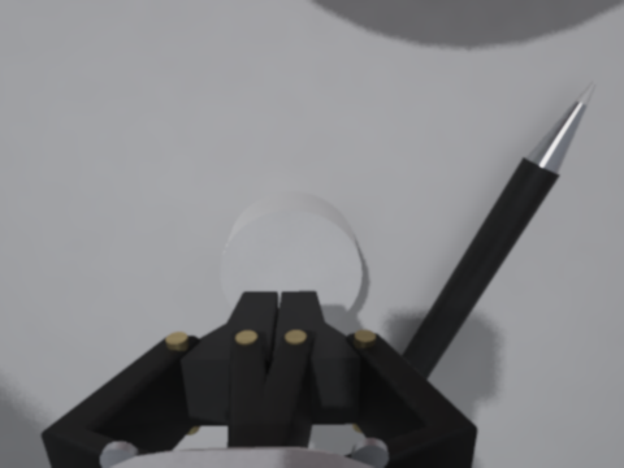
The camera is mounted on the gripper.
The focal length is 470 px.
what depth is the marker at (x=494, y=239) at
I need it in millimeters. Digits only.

171

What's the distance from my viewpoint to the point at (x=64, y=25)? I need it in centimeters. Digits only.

15.3

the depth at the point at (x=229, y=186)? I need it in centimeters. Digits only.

17.5

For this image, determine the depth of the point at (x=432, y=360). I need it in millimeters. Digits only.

190

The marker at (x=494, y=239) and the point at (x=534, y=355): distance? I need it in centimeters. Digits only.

7.1

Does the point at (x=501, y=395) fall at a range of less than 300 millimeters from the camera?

yes

